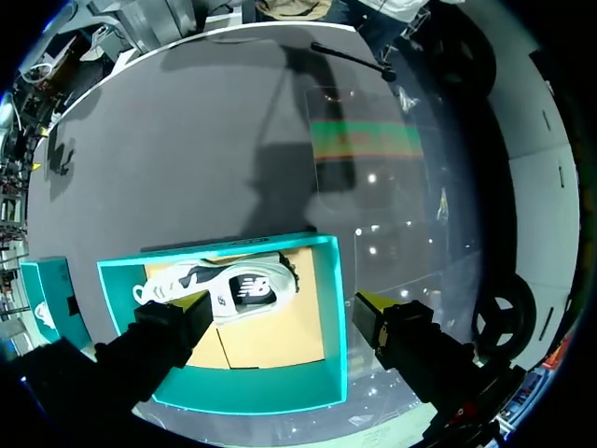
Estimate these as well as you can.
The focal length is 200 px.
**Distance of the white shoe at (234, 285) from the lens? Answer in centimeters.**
29.7 cm

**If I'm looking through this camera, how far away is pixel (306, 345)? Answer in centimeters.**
35.8 cm

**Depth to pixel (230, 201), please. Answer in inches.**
14.0 in

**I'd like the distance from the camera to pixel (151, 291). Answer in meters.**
0.268 m

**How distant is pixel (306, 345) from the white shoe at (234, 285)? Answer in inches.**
8.3 in

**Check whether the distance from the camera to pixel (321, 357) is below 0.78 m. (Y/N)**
Y

